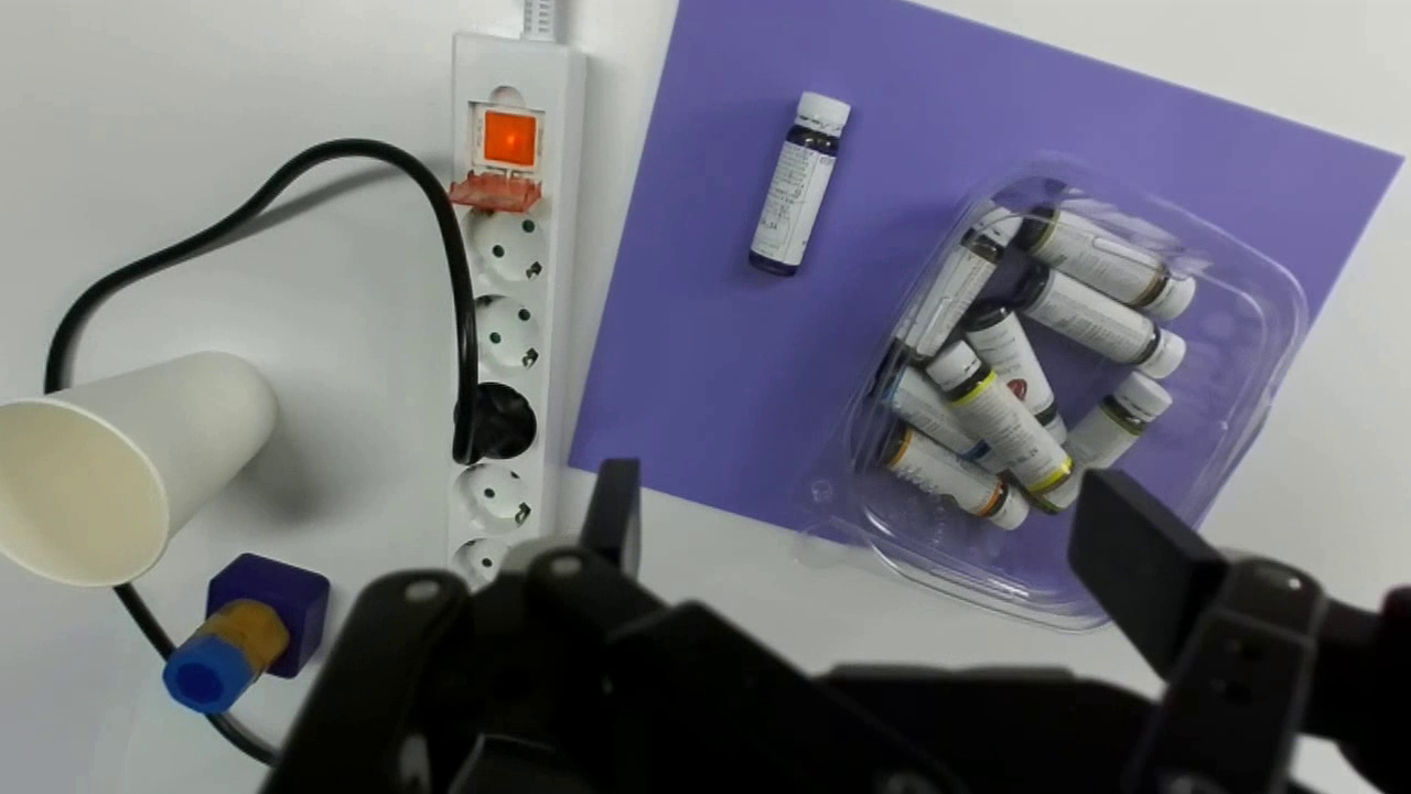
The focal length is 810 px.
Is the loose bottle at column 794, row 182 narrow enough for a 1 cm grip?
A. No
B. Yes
A

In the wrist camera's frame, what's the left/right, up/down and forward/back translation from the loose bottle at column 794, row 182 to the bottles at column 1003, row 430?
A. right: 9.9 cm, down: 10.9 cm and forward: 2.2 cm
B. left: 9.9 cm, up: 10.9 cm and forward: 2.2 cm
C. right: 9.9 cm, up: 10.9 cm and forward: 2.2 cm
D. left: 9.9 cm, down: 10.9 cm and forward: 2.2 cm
A

